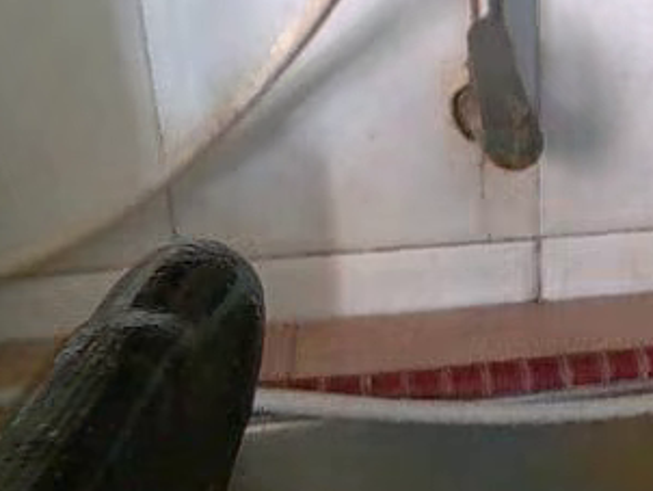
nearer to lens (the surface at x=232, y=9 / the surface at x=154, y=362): surface at x=154, y=362
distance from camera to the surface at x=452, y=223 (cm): 45.4
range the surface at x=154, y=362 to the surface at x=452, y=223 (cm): 38.5
